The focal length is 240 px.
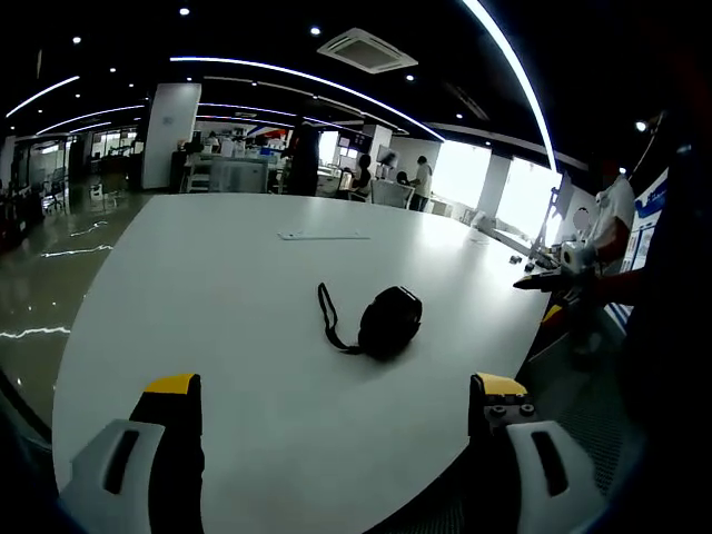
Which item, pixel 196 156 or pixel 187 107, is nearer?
pixel 196 156

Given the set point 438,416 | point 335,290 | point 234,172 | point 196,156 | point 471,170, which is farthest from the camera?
point 471,170

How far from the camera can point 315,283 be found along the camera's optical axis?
427 millimetres

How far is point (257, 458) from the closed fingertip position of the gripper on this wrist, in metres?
0.129

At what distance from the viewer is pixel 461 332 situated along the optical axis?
383mm

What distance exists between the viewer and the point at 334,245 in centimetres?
62.6

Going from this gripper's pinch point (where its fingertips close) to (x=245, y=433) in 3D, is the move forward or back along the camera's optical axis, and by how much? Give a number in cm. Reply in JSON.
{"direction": "forward", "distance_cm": 4.5}

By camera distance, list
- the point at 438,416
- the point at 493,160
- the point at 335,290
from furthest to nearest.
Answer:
the point at 493,160 → the point at 335,290 → the point at 438,416

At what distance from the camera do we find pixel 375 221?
1015 mm

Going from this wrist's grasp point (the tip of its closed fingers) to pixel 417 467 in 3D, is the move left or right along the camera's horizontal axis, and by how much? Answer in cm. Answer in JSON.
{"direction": "right", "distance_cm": 6.6}

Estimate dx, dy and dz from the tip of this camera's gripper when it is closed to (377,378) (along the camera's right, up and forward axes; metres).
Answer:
(0.036, -0.069, 0.143)

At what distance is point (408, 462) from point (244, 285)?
344 mm

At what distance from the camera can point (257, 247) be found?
505 millimetres

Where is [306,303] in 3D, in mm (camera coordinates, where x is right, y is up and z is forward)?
(-61, -49, 366)

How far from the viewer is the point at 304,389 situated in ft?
0.737

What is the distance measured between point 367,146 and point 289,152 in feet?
5.214

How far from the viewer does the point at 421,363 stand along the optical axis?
29.6 centimetres

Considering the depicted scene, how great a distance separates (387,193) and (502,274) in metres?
1.196

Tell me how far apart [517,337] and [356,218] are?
2.503 ft

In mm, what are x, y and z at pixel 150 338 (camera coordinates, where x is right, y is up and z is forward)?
(-240, -83, 207)

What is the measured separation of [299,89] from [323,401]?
603.6 centimetres

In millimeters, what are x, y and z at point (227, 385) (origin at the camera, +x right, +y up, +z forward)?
(-122, -117, 200)

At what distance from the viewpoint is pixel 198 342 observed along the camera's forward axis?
236mm

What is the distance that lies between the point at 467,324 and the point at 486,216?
5.504 meters

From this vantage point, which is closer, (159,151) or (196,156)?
(196,156)

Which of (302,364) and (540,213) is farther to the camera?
(540,213)

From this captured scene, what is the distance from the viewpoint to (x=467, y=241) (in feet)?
3.965
